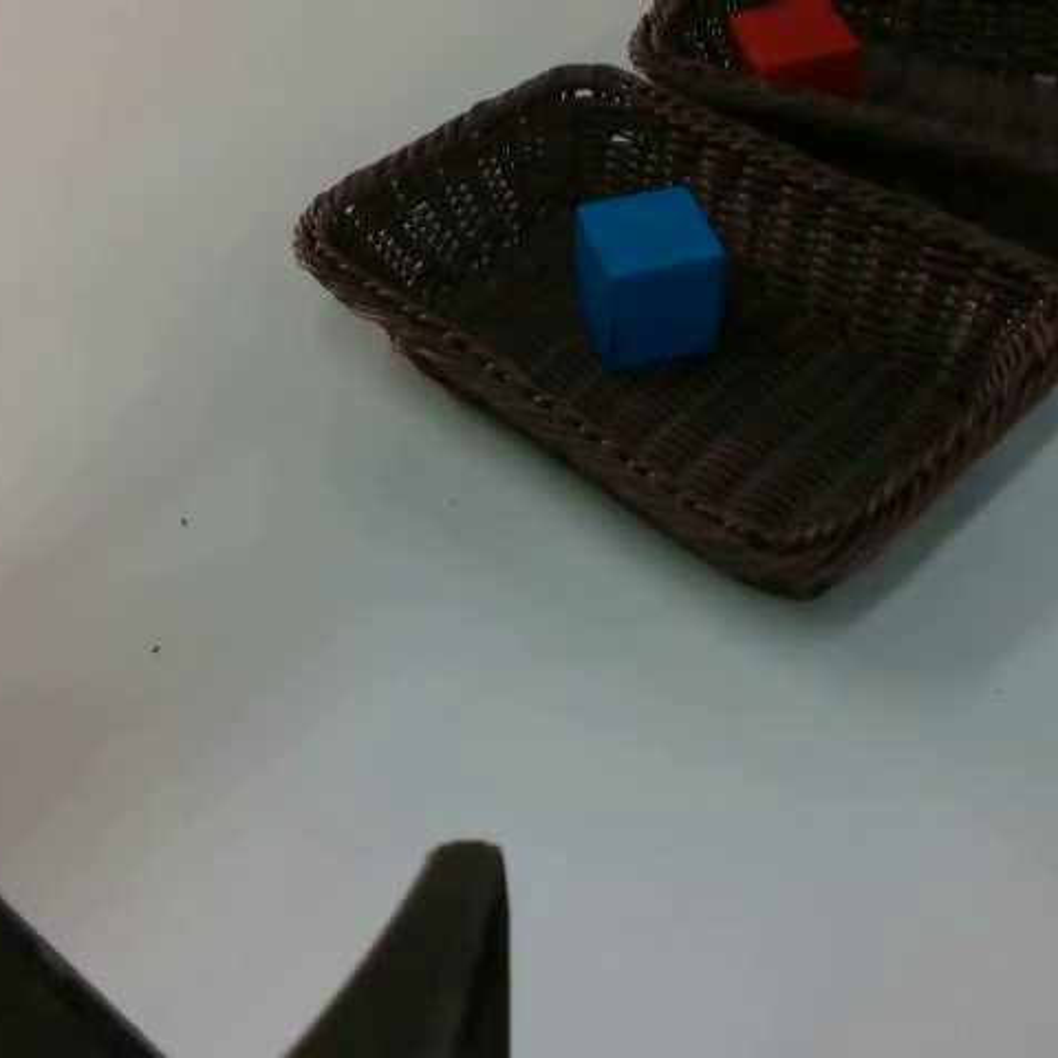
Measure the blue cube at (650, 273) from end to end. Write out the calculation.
Actual span ≈ 7.0 cm
Edges: (634, 194), (668, 363)
Apparent span = √((668 - 634)² + (363 - 194)²) = 172 px
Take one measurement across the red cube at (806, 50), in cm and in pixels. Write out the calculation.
Actual span ≈ 5.8 cm
Edges: (735, 50), (860, 50)
Apparent span = 860 - 735 = 125 px
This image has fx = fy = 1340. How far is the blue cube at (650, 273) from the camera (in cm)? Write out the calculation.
Distance = focal length · actual span / apparent span = 1340 · 7.0 / 172 = 54.5 cm
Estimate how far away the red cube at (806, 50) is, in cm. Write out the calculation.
Distance = focal length · actual span / apparent span = 1340 · 5.8 / 125 = 62.2 cm
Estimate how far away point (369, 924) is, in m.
0.424
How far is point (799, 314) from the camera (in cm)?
58.9
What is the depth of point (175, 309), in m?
0.635
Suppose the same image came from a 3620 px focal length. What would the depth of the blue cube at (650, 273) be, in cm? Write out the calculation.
Distance = focal length · actual span / apparent span = 3620 · 7.0 / 172 = 147.3 cm
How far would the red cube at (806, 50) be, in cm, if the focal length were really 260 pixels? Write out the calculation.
Distance = focal length · actual span / apparent span = 260 · 5.8 / 125 = 12.1 cm
